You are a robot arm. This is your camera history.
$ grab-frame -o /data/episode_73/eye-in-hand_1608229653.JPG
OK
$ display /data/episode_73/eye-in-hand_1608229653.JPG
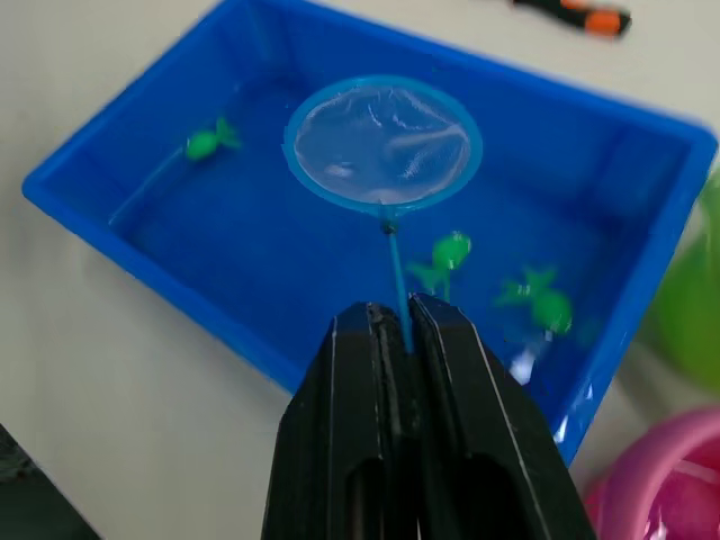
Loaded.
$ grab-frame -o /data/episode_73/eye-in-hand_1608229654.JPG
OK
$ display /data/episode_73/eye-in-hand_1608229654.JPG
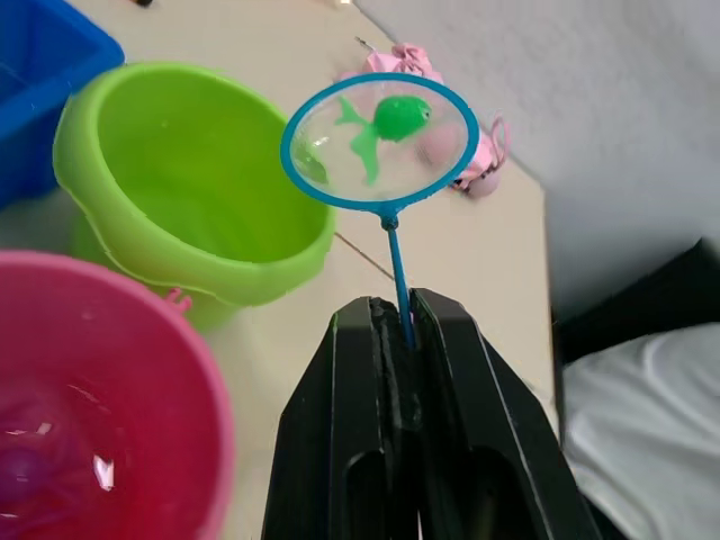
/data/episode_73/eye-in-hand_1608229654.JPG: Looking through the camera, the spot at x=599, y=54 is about 23.3 in away.
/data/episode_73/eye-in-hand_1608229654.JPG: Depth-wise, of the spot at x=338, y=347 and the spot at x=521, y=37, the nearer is the spot at x=338, y=347.
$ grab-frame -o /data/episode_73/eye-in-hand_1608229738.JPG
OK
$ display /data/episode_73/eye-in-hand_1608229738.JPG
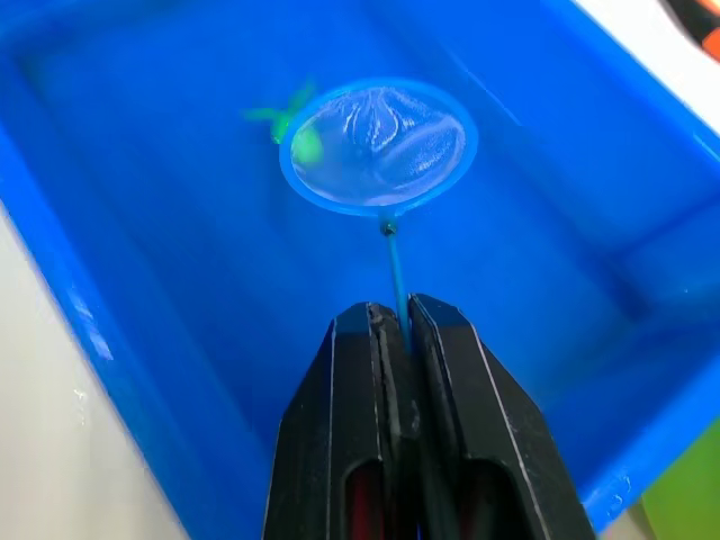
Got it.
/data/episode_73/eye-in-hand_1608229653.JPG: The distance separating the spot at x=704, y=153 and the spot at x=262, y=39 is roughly 10.9 in.
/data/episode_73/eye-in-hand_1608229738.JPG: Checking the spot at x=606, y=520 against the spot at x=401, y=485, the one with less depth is the spot at x=401, y=485.
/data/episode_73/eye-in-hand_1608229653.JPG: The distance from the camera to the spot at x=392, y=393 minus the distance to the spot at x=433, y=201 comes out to -3.9 in.
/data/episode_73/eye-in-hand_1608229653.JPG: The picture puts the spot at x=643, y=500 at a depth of 5.5 in.
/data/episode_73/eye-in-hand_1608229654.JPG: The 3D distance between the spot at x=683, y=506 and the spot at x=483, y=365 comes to 28.6 in.
